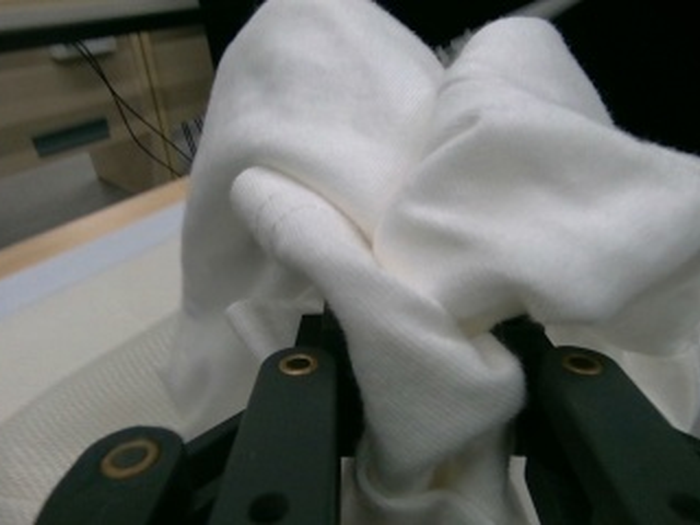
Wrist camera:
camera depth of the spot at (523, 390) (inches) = 3.0
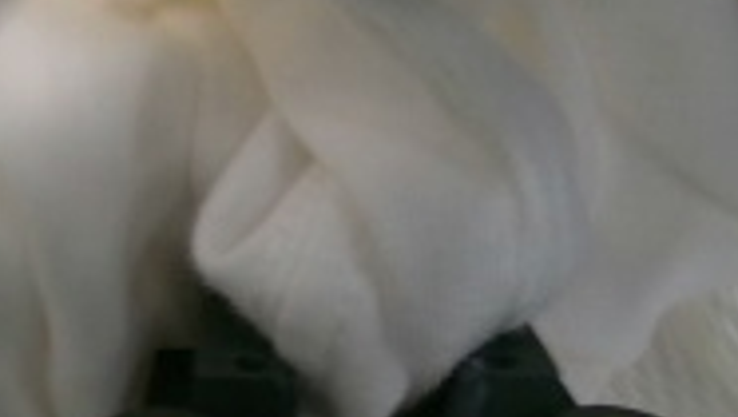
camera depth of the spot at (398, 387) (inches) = 3.3
